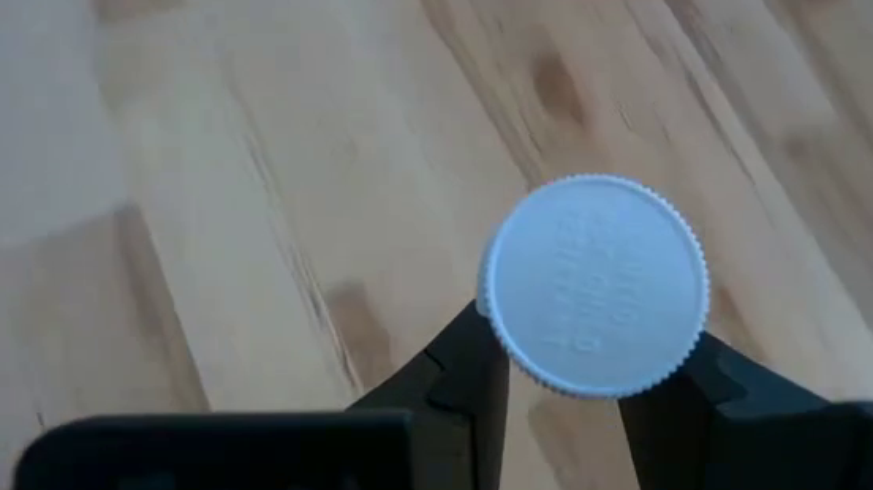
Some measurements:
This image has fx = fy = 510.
I need the width of the white cap. Reply in plain English.
The white cap: about 1.0 inches.
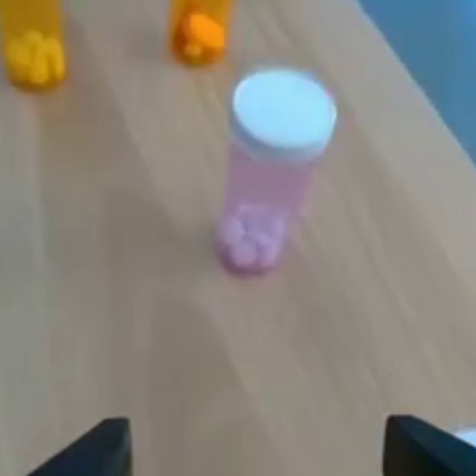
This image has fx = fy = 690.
I need the width of the pink bottle at x=282, y=100. Reply in plain English.
The pink bottle at x=282, y=100: about 0.9 inches.
